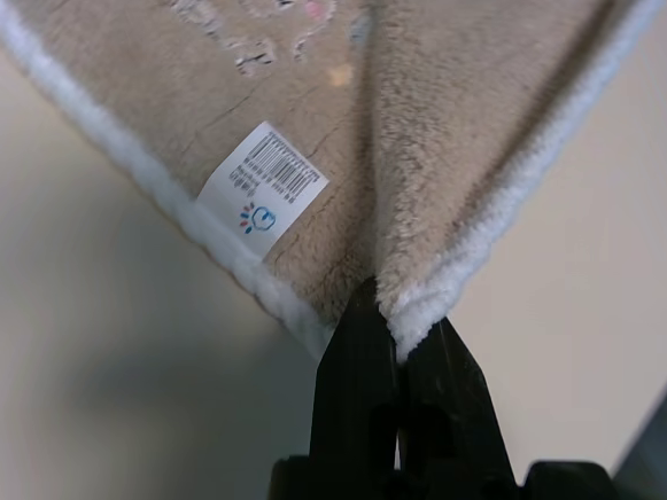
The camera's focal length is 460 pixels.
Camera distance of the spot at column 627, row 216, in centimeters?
~15.2 cm
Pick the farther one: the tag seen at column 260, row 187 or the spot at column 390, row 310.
the tag seen at column 260, row 187
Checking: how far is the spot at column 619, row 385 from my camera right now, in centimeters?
~14.3 cm
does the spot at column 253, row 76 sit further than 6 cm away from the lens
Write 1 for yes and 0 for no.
1
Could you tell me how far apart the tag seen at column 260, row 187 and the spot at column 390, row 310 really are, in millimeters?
~47 mm
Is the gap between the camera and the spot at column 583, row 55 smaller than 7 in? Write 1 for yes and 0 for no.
1
